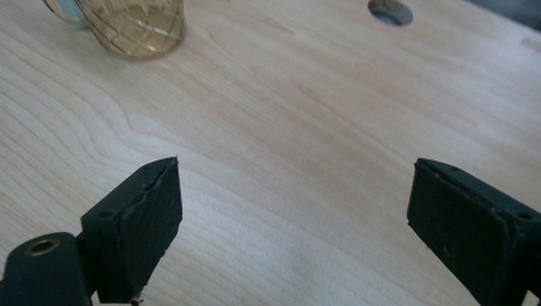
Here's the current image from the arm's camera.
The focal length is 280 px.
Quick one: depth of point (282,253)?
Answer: 6.4 inches
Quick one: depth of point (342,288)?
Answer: 6.2 inches
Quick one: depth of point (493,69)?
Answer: 10.6 inches
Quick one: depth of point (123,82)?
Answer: 8.1 inches
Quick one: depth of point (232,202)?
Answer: 6.8 inches
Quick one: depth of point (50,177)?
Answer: 6.5 inches
